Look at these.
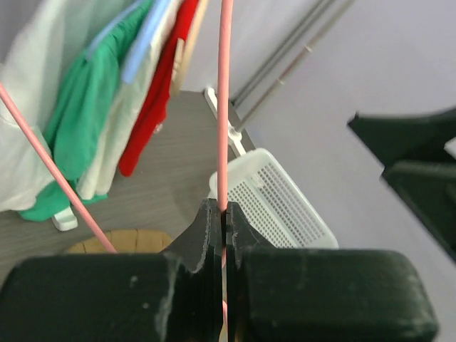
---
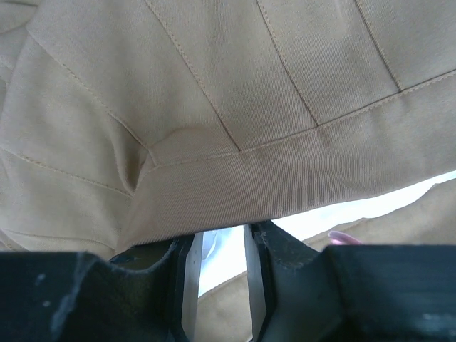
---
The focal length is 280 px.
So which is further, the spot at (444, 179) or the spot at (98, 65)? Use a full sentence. In this photo, of the spot at (444, 179) and the spot at (98, 65), the more distant one is the spot at (444, 179).
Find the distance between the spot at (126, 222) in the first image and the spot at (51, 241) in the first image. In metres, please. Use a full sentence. The direct distance between the spot at (126, 222) in the first image and the spot at (51, 241) in the first image works out to 0.133 meters.
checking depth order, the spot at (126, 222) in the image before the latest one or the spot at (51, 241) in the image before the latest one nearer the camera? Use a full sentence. For the spot at (126, 222) in the image before the latest one versus the spot at (51, 241) in the image before the latest one, closer to the camera is the spot at (51, 241) in the image before the latest one.
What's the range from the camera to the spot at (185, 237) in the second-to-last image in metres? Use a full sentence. The distance between the camera and the spot at (185, 237) in the second-to-last image comes out to 0.093 meters.
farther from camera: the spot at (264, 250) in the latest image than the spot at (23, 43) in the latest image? No
